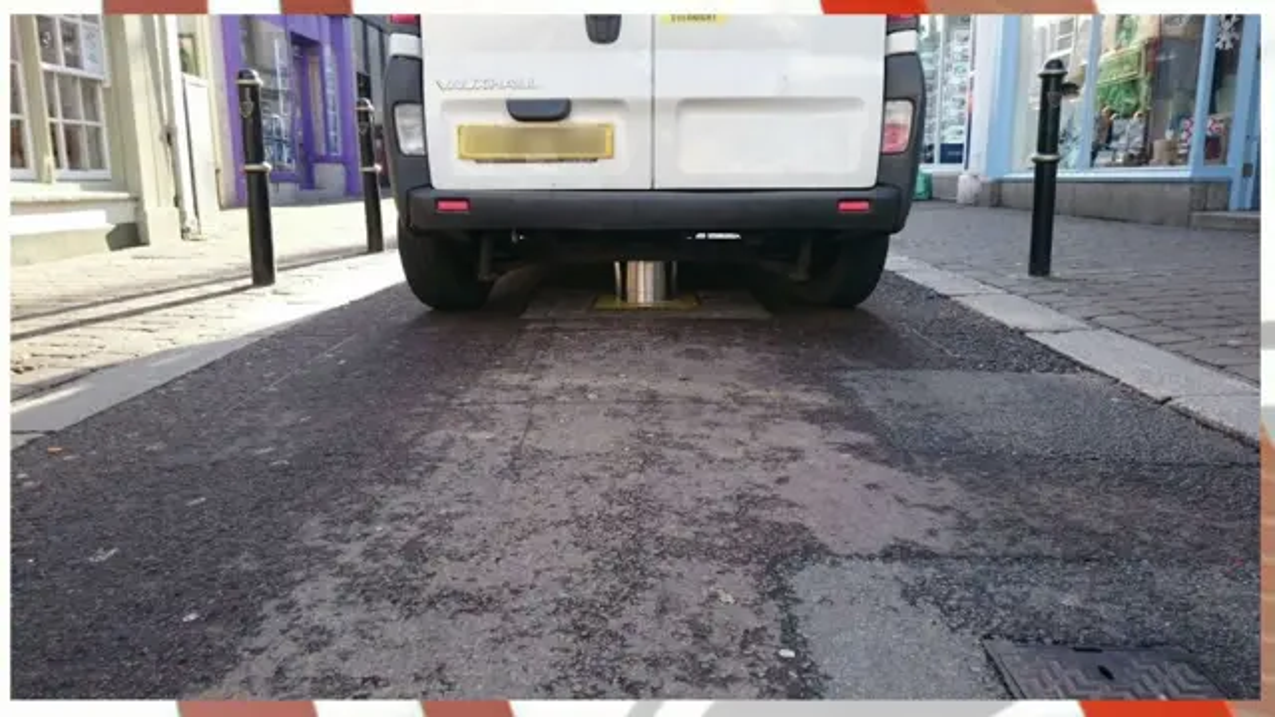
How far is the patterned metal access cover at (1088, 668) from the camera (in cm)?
155.9
